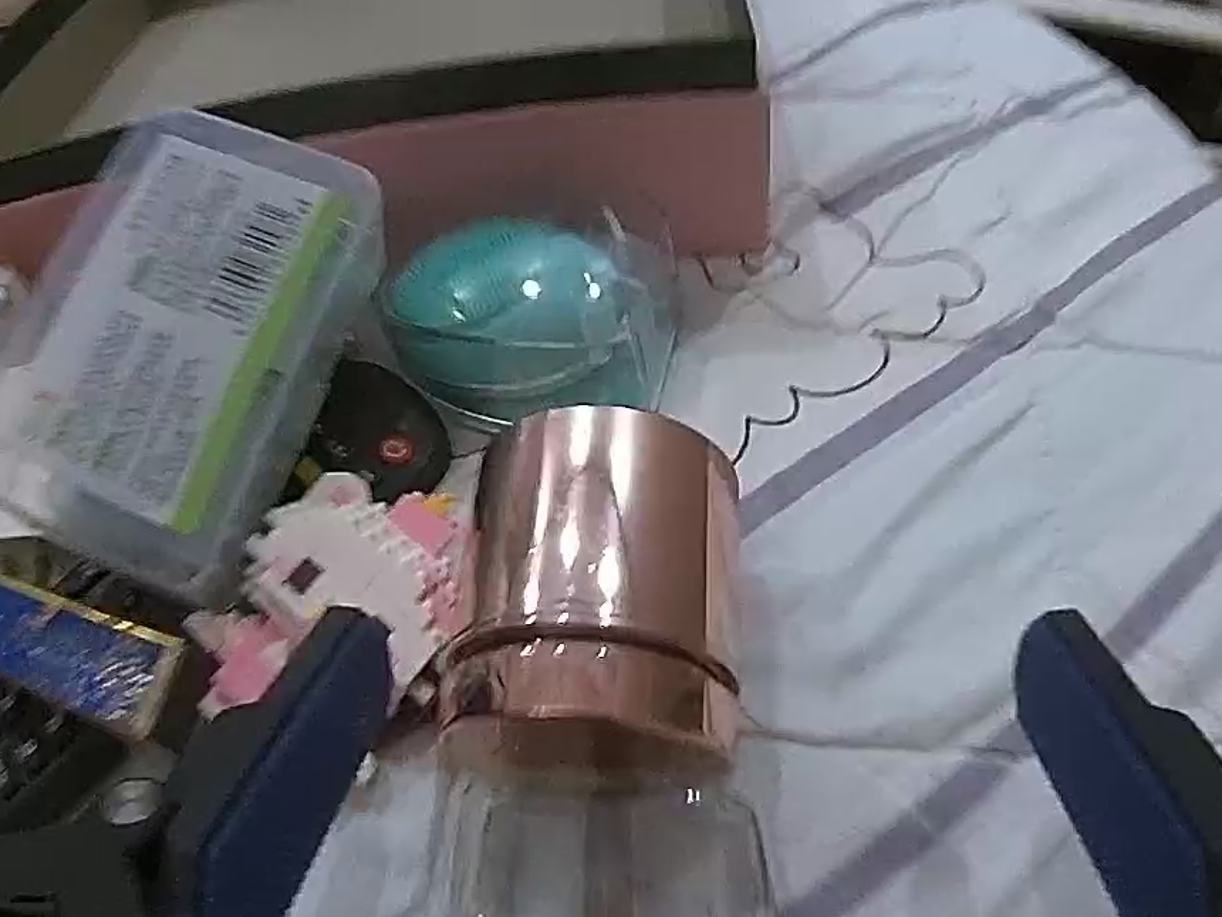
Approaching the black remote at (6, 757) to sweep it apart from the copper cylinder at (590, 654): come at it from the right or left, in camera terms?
right
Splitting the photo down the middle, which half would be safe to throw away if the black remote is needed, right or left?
right
